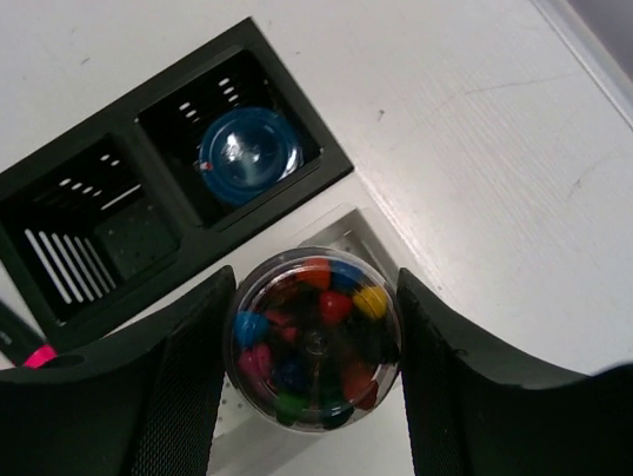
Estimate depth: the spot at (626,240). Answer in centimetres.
about 36.6 centimetres
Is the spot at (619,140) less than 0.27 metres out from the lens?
no
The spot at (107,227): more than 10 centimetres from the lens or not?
yes
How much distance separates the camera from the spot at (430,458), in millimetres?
about 97 millimetres
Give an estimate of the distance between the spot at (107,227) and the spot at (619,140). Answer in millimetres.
about 422 millimetres
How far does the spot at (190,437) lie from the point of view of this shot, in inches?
about 4.1 inches
